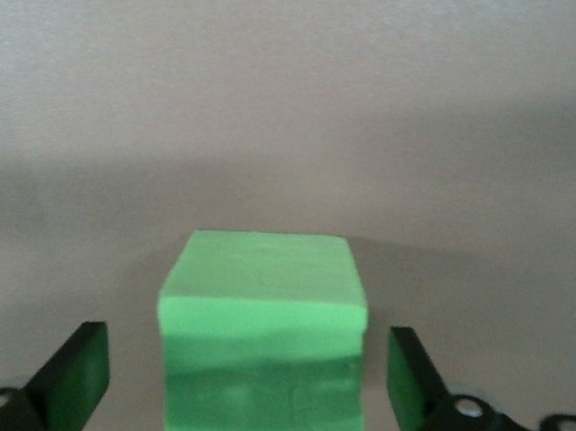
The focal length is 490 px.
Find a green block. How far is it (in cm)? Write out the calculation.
Location: (261, 331)
Edges: (162, 346), (363, 346)
Apparent size = 363 − 162 = 201 px
Real size ≈ 5.5 cm
Depth = focal length × real size ÷ apparent size = 490 × 5.5 ÷ 201 = 13.4 cm
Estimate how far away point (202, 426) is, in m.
0.137
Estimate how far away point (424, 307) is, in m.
0.194
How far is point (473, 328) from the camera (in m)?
0.195
